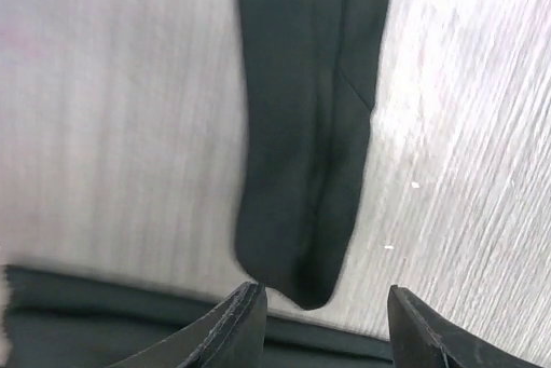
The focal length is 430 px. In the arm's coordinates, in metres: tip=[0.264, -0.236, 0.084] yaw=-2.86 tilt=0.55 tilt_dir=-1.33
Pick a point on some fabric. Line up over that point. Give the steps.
Fabric: at (311, 35)
Going straight down, the gripper lands at: (323, 233)
Gap right in the image ≈ -0.006 m
Gap up in the image ≈ 0.092 m
Image right, in the arm's axes = (cos(yaw), sin(yaw)) = (cos(-2.86), sin(-2.86)) = (-0.961, -0.278)
Image up, in the arm's axes = (-sin(yaw), cos(yaw)) = (0.278, -0.961)
Move = gap right · image right + gap up · image up = -0.006 · (-0.961, -0.278) + 0.092 · (0.278, -0.961) = (0.031, -0.087) m
Goal = tip + move = (0.264, -0.236) + (0.031, -0.087) = (0.295, -0.323) m
Distance to move = √(0.031² + (-0.087)²) = 0.092 m
Lined up already (within 0.02 m)? 0.092 ≥ 0.02, so no
